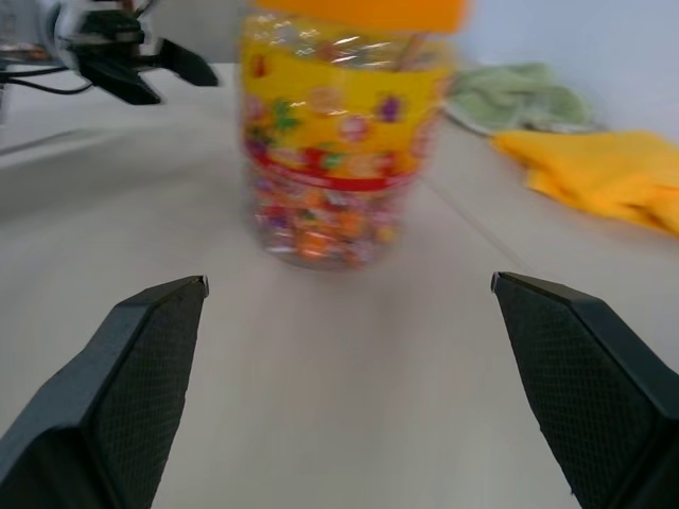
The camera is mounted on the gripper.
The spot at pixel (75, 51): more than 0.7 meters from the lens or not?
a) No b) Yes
a

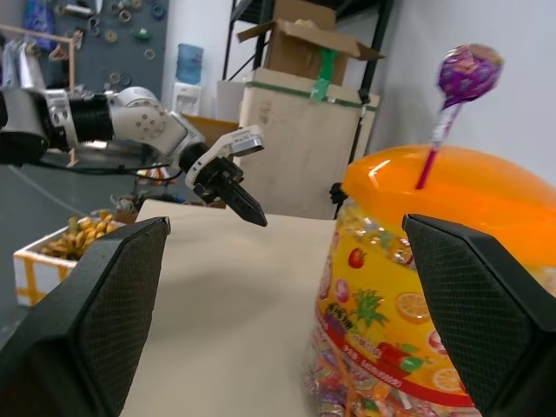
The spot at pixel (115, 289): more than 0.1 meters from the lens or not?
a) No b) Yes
a

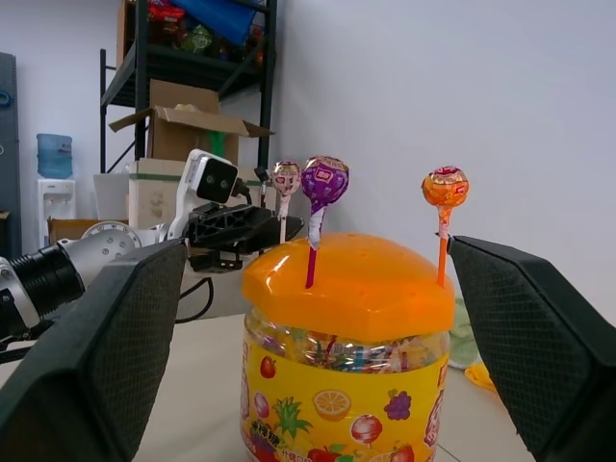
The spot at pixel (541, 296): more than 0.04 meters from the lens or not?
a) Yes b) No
a

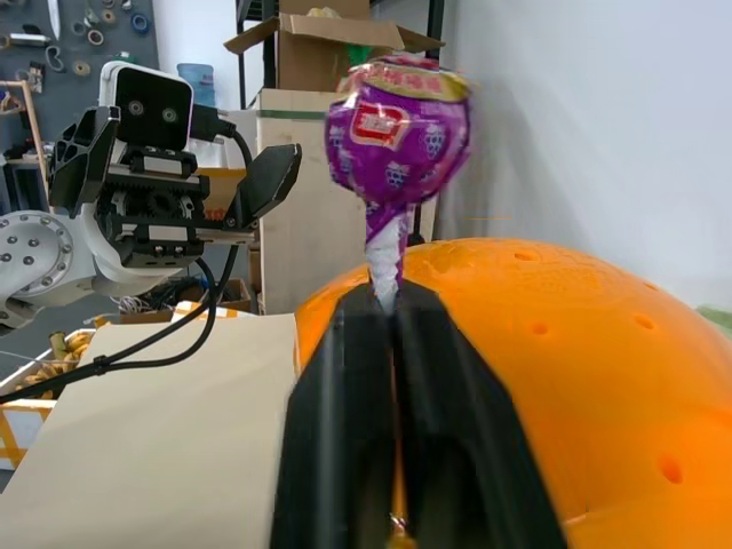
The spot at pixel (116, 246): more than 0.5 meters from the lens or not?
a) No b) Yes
a

